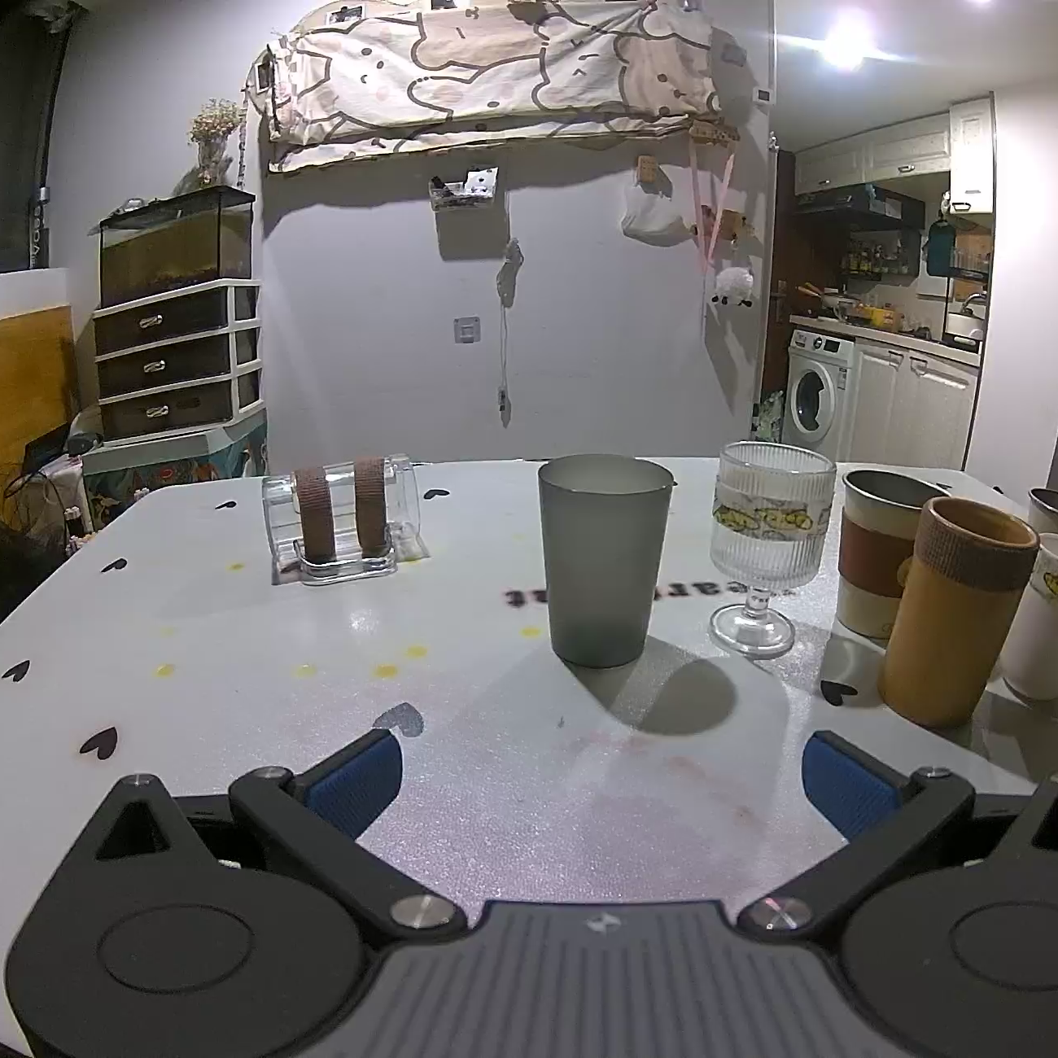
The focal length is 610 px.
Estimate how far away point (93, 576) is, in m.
0.436
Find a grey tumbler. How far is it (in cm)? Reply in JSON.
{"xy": [605, 509], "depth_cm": 31.2}
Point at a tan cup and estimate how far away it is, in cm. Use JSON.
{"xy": [976, 556], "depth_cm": 26.6}
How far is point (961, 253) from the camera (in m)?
1.932
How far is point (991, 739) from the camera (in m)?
0.303
